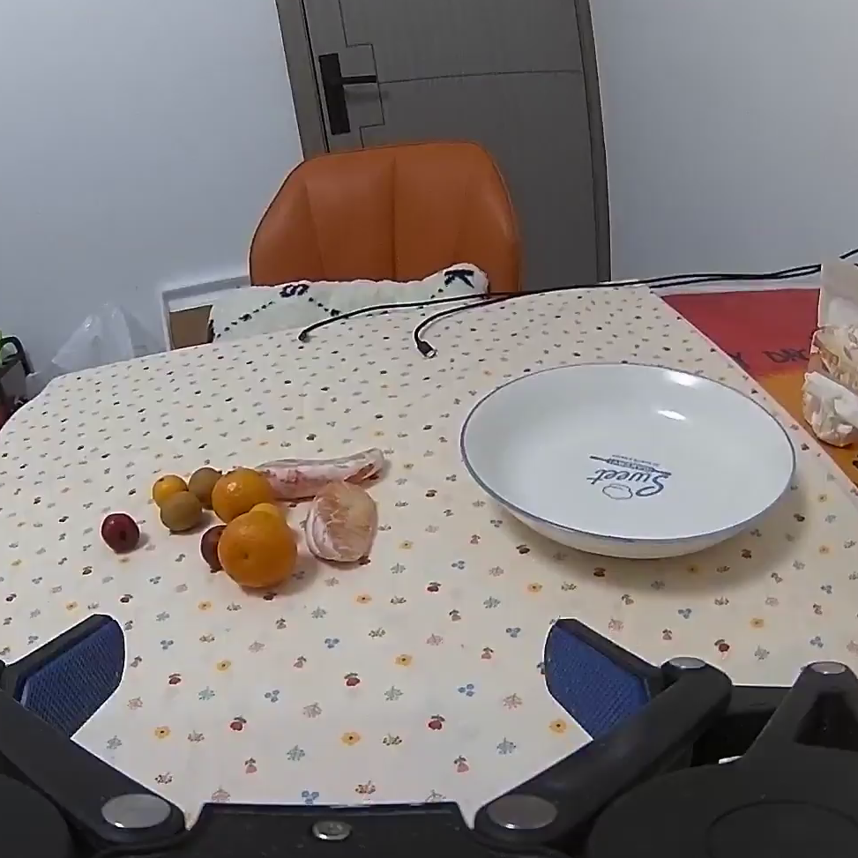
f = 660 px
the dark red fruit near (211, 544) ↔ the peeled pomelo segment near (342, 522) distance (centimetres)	7.7
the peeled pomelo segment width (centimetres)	4.1
